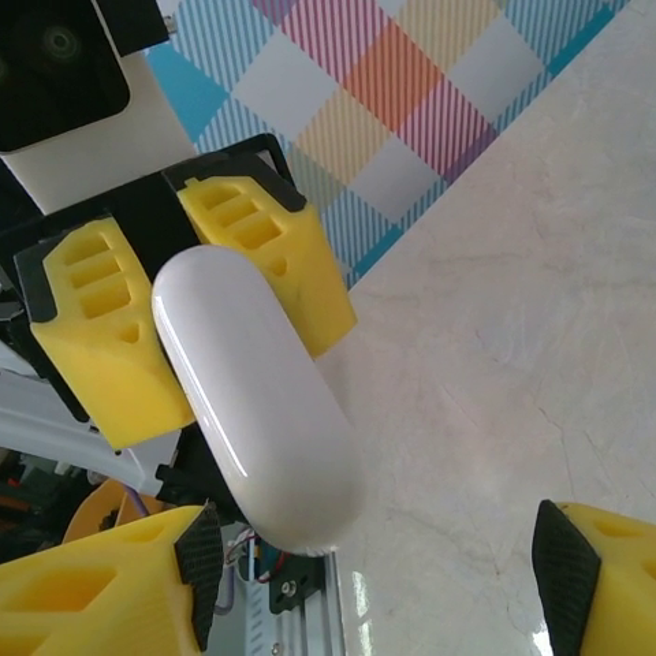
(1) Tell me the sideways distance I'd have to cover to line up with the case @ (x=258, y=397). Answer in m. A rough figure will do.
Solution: Left: 0.02 m
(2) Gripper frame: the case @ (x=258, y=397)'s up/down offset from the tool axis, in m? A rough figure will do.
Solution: Up: 0.02 m
